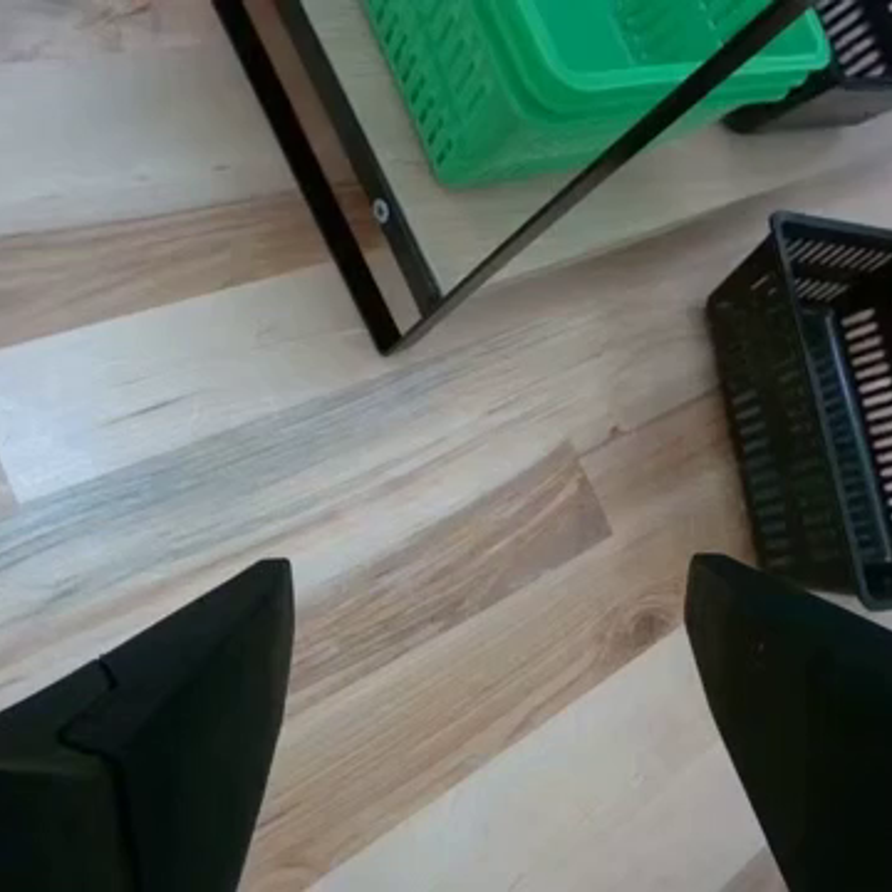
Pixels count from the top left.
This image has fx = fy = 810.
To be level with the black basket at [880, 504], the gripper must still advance 0.26 meters.
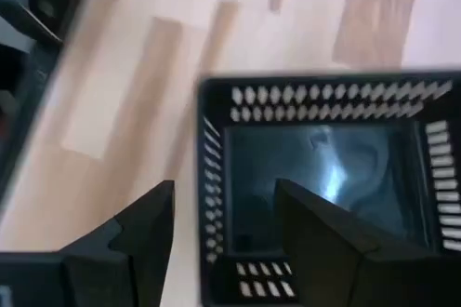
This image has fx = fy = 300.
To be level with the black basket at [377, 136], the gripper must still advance 0.10 meters.
